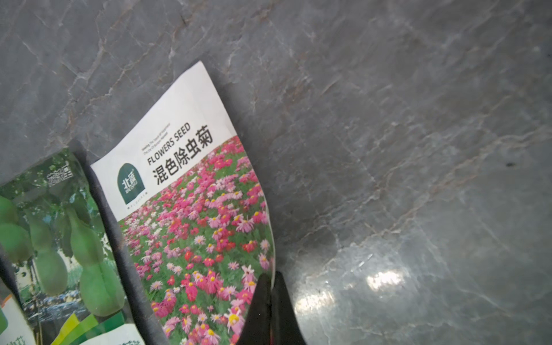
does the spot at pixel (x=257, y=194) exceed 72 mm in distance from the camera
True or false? True.
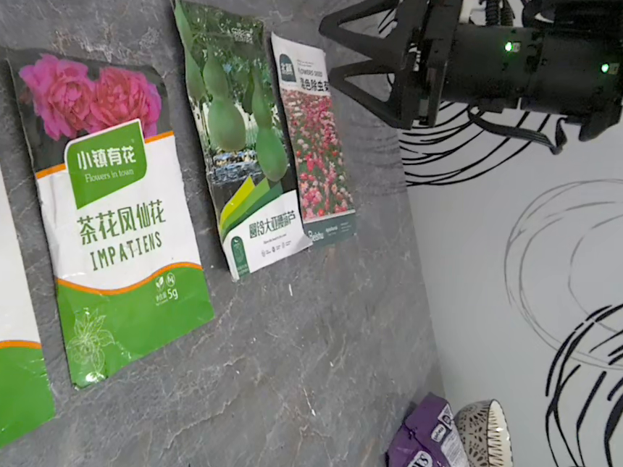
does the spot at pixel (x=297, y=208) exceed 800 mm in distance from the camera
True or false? False.
